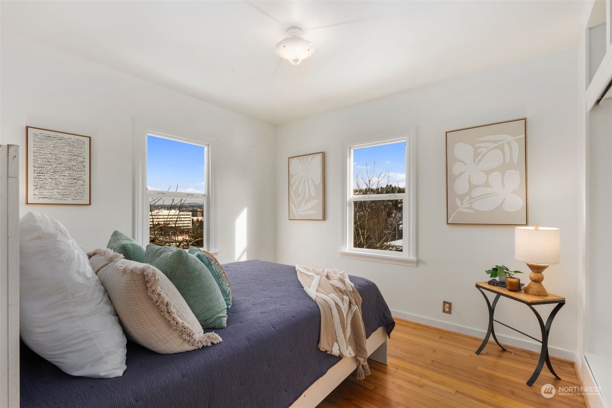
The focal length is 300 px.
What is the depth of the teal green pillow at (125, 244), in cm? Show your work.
Opposite edges: (110, 237), (144, 258)
Actual span ~ 21.8 cm
Span in pixels = sqrt((144 - 110)**2 + (258 - 237)**2) = 40 px
Depth = focal length * actual span / span in pixels = 300 * 21.8 / 40 = 163.5 cm
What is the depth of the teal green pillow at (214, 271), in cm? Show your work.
Opposite edges: (189, 245), (231, 305)
Actual span ~ 40.6 cm
Span in pixels = sqrt((231 - 189)**2 + (305 - 245)**2) = 73 px
Depth = focal length * actual span / span in pixels = 300 * 40.6 / 73 = 166.8 cm
